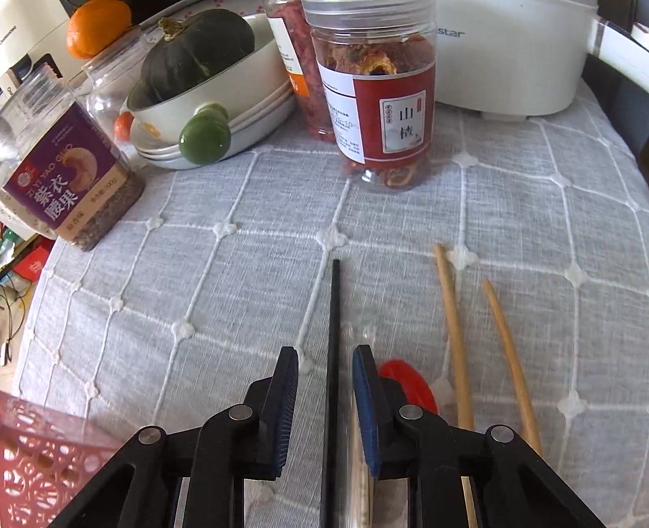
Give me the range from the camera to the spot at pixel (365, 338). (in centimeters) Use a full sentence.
The z-distance from the camera to the spot at pixel (365, 338) is 14.1 centimeters.
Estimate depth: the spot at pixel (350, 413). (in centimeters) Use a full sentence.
Looking through the camera, the spot at pixel (350, 413) is about 12.7 centimeters away.
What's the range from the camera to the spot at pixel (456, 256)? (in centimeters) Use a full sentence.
The image puts the spot at pixel (456, 256) at a depth of 14.8 centimeters.
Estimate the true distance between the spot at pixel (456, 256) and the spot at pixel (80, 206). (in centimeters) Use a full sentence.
Going straight from the spot at pixel (456, 256) to the spot at pixel (80, 206) covers 28.9 centimeters.
